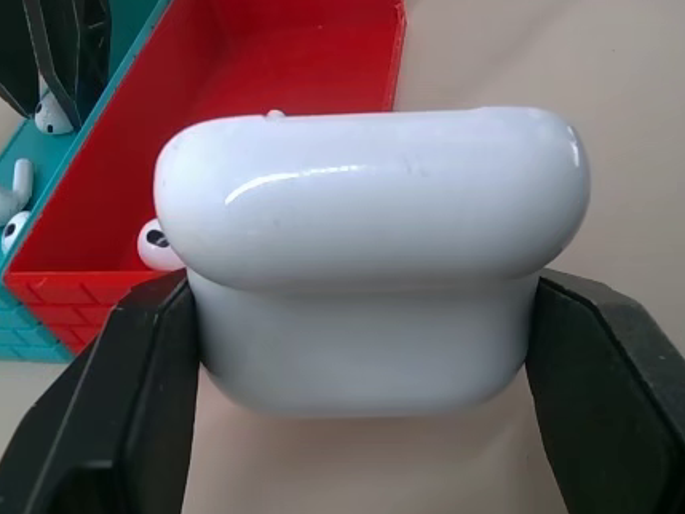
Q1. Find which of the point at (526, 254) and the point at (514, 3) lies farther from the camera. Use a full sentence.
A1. Of the point at (526, 254) and the point at (514, 3), the more distant from the viewpoint is the point at (514, 3).

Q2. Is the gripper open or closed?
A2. The gripper is partly open, with its fingers closed around the sides of an object.

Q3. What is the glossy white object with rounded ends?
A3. It looks like a white plastic case with a rounded lid, possibly an earbud charging case.

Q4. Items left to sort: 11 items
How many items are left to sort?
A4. There are 11 items left to sort.

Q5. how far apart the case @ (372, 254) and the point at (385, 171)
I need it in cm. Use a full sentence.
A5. A straight line from the case @ (372, 254) to the point at (385, 171) would be 0.9 cm long.

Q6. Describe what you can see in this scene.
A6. A glossy white rounded case is held up close to the camera between two black gripper fingers. Behind it, a red bin and a teal bin with a brick pattern sit on a pale surface. Small white objects with dark oval spots, which look like earbuds, are in and around the bins.

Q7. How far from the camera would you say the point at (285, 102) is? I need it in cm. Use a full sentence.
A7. Seen from the camera, the point at (285, 102) lies at a depth of 20.4 cm.

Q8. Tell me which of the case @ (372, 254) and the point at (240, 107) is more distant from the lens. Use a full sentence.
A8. Depth comparison of the case @ (372, 254) and the point at (240, 107): the farther is the point at (240, 107).

